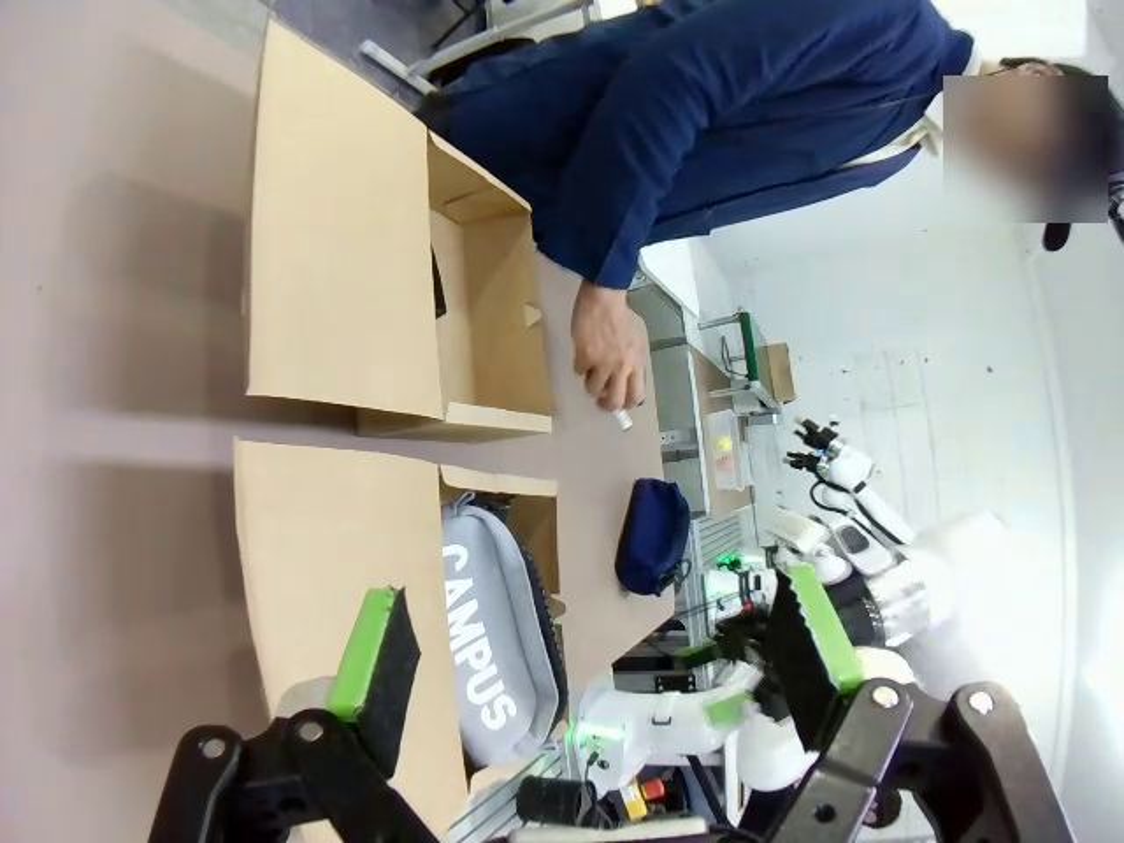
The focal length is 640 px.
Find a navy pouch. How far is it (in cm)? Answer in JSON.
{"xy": [657, 522], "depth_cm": 102.5}
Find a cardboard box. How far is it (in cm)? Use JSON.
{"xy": [338, 525], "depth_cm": 31.9}
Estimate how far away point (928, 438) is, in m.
3.200
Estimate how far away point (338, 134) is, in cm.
36.1
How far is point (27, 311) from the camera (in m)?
0.248
